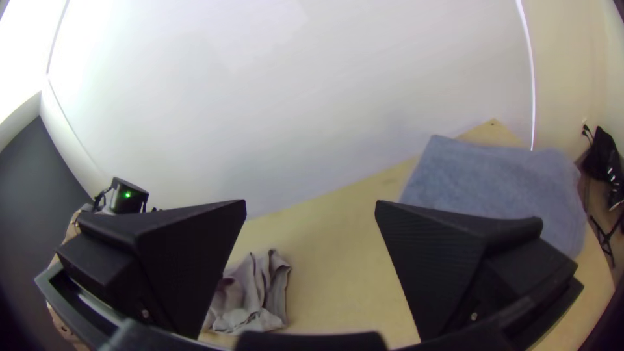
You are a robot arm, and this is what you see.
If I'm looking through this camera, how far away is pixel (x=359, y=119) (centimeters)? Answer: 56 centimeters
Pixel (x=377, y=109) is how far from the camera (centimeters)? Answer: 54 centimeters
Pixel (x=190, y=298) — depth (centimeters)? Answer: 6 centimeters
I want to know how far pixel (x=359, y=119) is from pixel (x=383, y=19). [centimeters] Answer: 26 centimeters
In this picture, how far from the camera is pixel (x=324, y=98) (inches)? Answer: 21 inches
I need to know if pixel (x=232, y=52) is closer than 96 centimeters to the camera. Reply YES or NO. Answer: YES
